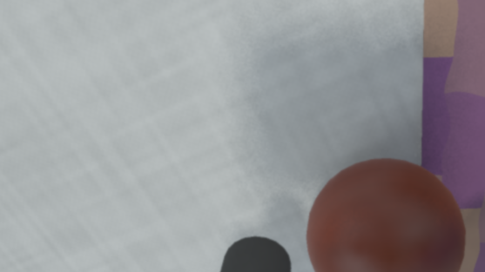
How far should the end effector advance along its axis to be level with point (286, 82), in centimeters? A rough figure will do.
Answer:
6 cm.
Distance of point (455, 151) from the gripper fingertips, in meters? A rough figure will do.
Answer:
0.06 m.
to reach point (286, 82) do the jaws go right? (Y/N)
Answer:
N.
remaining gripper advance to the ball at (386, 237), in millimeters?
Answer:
15 mm.
